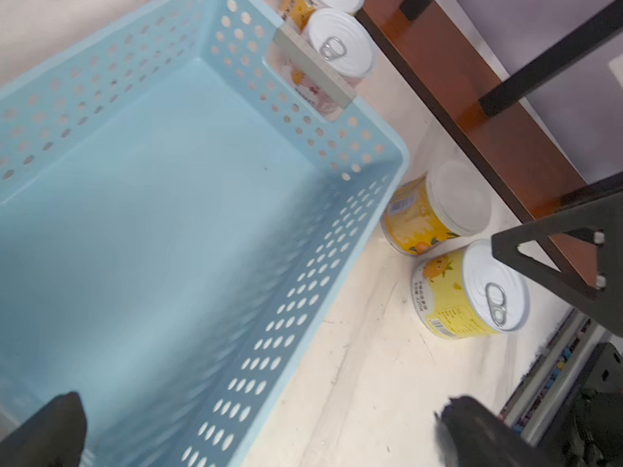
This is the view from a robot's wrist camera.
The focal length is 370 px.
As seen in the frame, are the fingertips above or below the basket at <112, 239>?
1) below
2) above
1) below
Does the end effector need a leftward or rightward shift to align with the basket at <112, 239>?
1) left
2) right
1) left
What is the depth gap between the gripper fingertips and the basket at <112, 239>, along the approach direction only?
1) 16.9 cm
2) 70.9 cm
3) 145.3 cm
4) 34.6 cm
1) 16.9 cm
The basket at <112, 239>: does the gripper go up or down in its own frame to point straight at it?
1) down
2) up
1) down
